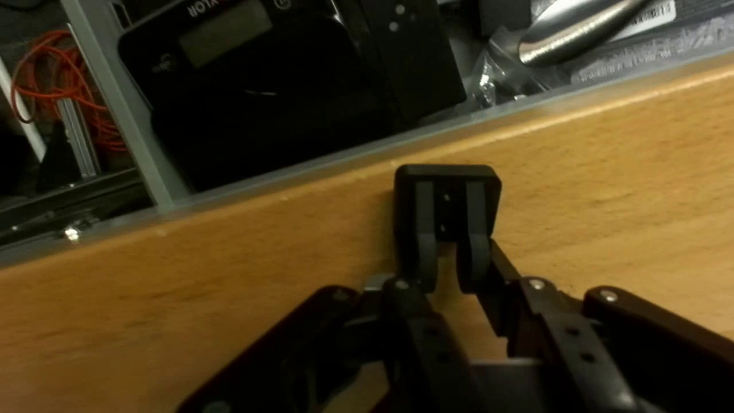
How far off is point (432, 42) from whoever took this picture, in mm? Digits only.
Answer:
260
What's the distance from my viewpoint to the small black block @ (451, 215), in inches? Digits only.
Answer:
6.3
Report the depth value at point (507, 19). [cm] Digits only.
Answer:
26.1
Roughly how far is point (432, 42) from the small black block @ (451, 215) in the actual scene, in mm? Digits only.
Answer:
145
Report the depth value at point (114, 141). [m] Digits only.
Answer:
1.165
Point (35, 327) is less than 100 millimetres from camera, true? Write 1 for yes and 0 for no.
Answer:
0
